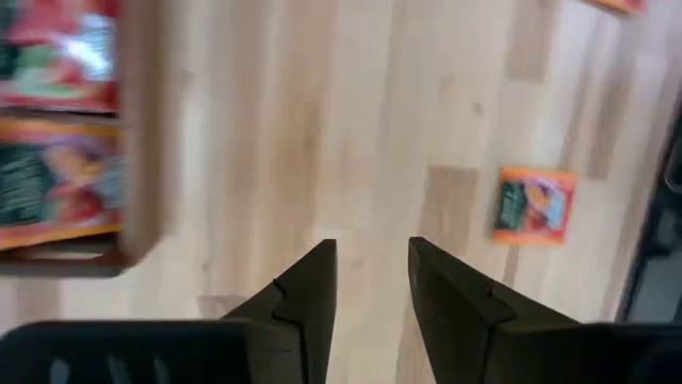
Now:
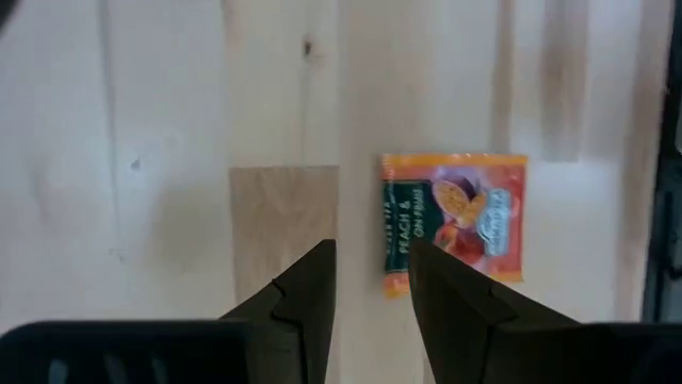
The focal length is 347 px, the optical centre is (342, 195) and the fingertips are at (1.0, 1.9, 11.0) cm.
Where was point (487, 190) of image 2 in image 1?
[553, 191]
